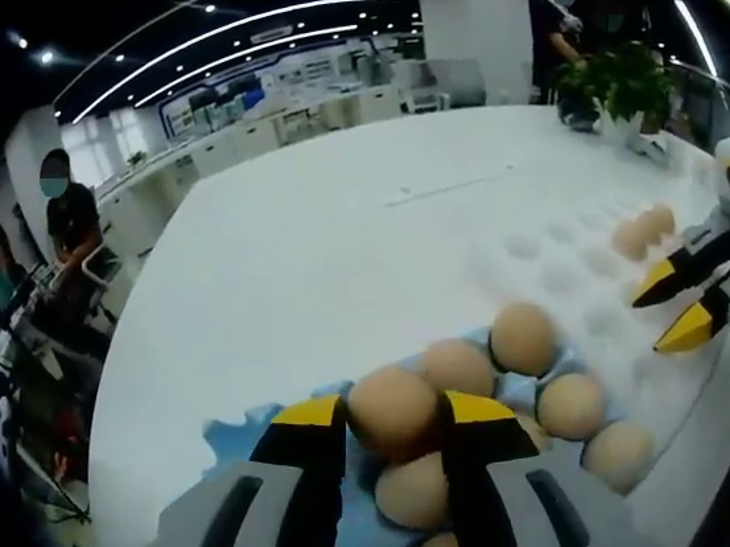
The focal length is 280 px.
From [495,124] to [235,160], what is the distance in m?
2.278

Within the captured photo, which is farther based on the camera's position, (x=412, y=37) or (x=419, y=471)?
(x=412, y=37)

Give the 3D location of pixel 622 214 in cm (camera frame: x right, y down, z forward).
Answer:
(30.5, -6.8, 22.3)

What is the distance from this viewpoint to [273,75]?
12.145 feet

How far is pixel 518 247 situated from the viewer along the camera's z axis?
0.218 metres

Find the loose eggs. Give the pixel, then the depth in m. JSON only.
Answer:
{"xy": [572, 404], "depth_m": 0.097}

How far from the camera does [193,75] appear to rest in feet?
11.192

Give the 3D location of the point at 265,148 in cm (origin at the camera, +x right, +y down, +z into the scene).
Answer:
(-91.5, -111.5, 225.2)

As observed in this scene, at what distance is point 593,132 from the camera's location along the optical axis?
1.904ft

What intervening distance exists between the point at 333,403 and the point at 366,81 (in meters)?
3.488

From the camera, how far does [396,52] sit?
11.814ft

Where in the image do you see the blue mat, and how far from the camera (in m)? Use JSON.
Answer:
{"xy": [226, 447], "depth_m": 0.141}

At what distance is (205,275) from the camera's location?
34.2cm

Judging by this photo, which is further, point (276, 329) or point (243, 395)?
point (276, 329)

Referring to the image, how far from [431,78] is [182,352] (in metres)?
2.960

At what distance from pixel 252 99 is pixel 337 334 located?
12.028 feet

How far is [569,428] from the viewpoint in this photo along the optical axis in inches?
3.69

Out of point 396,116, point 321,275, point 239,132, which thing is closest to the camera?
point 321,275

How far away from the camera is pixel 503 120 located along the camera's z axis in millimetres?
702
